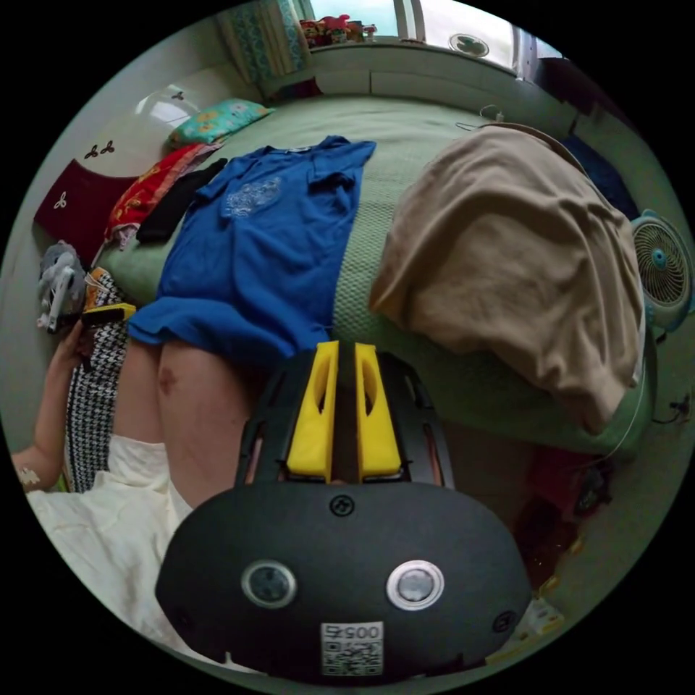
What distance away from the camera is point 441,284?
0.468ft

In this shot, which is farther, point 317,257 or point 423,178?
point 317,257

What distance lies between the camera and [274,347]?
224 millimetres

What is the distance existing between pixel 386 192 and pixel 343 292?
0.234 meters

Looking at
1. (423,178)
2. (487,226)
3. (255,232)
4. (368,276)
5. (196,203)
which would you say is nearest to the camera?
(487,226)

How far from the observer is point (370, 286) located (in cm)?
26.3

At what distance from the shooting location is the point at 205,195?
1.205 feet

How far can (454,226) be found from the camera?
0.125 meters

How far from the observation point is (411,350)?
0.253m

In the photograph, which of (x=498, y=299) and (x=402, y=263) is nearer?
(x=498, y=299)

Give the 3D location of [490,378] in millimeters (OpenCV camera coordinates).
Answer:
(187, 35, 229)

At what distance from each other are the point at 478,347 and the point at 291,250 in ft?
0.992

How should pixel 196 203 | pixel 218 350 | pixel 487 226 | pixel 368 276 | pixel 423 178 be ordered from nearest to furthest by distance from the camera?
pixel 487 226 → pixel 423 178 → pixel 218 350 → pixel 368 276 → pixel 196 203

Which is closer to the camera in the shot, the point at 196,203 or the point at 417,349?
the point at 417,349

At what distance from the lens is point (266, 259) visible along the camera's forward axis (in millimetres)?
300

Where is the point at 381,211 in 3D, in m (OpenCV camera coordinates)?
(0.054, -0.244, 0.298)

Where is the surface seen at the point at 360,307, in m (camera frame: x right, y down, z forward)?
(0.014, -0.060, 0.264)

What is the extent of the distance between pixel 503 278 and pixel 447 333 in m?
0.057

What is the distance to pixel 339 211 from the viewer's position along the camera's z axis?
0.309 meters

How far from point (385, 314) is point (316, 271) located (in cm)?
15.7

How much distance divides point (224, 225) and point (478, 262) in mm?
481

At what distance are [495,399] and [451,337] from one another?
18.4 cm

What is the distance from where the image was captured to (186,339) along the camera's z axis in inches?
7.93
